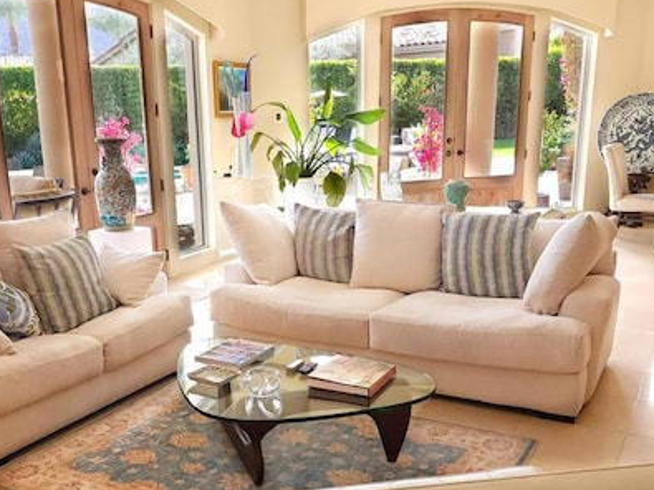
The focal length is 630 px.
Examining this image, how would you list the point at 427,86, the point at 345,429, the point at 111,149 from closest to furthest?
the point at 345,429 < the point at 111,149 < the point at 427,86

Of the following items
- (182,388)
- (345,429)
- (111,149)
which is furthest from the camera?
(111,149)

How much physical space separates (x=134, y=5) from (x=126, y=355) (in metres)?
3.28

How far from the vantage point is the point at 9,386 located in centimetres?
261

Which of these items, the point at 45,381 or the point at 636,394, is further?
the point at 636,394

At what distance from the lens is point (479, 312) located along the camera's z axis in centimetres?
325

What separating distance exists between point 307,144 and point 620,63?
3823 mm

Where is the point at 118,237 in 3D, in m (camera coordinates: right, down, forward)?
(-1.49, -0.05, 4.42)

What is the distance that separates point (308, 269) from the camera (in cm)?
401

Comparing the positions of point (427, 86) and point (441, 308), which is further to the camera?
point (427, 86)

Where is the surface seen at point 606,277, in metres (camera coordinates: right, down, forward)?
(1.45, 0.17, 3.43)

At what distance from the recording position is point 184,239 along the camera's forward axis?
608 cm

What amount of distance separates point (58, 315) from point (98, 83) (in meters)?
2.44

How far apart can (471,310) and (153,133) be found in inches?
133

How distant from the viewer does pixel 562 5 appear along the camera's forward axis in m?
7.11

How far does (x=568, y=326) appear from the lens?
2.99 m

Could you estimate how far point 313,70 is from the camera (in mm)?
6750

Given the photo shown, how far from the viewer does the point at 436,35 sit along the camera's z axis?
281 inches

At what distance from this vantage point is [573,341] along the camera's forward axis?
2939mm

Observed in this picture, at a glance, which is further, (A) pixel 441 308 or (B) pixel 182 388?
(A) pixel 441 308

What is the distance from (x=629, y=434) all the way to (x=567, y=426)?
26 cm

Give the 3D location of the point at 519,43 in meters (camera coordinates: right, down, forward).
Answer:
(2.18, -2.30, 7.39)

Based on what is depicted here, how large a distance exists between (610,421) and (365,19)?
4.96 m
